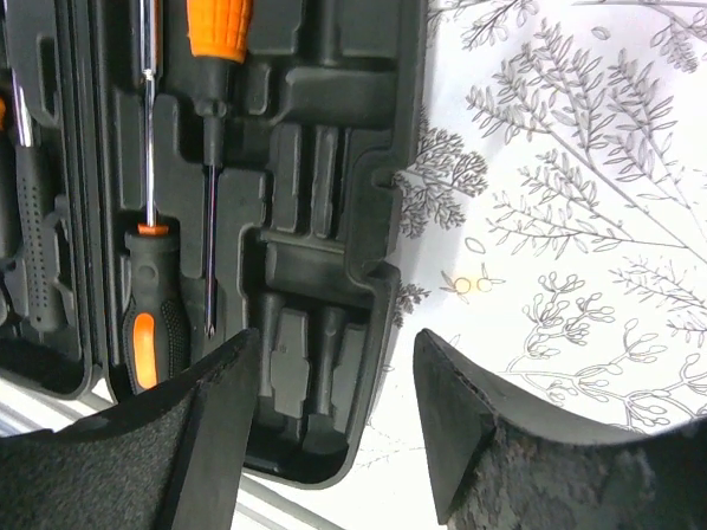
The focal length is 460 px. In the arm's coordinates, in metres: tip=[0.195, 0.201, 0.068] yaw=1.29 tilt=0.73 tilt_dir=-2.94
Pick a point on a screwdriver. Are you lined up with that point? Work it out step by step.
Screwdriver: at (219, 17)
Where the gripper would land, going straight down: (369, 311)
Gap right in the picture ~ -0.059 m
Gap up in the picture ~ 0.109 m
Picture right, in the arm's axes = (cos(yaw), sin(yaw)) = (cos(1.29), sin(1.29)) = (0.277, 0.961)
Picture up, in the arm's axes = (-sin(yaw), cos(yaw)) = (-0.961, 0.277)
Move = gap right * picture right + gap up * picture up = -0.059 * (0.277, 0.961) + 0.109 * (-0.961, 0.277) = (-0.121, -0.027) m
Target = tip + move = (0.195, 0.201) + (-0.121, -0.027) = (0.074, 0.174) m
Length of the move = sqrt((-0.121)**2 + (-0.027)**2) = 0.124 m
Lined up (within 0.02 m)? 0.124 >= 0.02, so no
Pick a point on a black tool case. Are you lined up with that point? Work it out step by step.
Black tool case: at (322, 128)
Where the gripper would land, going straight down: (369, 311)
Gap right in the picture ~ -0.023 m
Gap up in the picture ~ 0.068 m
Picture right, in the arm's axes = (cos(yaw), sin(yaw)) = (cos(1.29), sin(1.29)) = (0.277, 0.961)
Picture up, in the arm's axes = (-sin(yaw), cos(yaw)) = (-0.961, 0.277)
Move = gap right * picture right + gap up * picture up = -0.023 * (0.277, 0.961) + 0.068 * (-0.961, 0.277) = (-0.072, -0.003) m
Target = tip + move = (0.195, 0.201) + (-0.072, -0.003) = (0.123, 0.198) m
Length of the move = sqrt((-0.072)**2 + (-0.003)**2) = 0.072 m
Lined up (within 0.02 m)? 0.072 >= 0.02, so no
